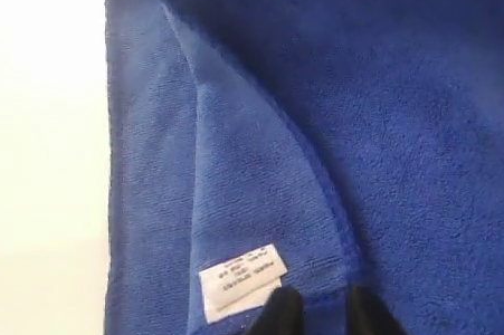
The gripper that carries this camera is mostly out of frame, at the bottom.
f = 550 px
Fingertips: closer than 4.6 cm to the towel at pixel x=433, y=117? No
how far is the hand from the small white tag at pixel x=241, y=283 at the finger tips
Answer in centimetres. About 6.3 cm.
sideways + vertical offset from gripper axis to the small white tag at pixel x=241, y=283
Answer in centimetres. Left: 2.5 cm / down: 2.1 cm.
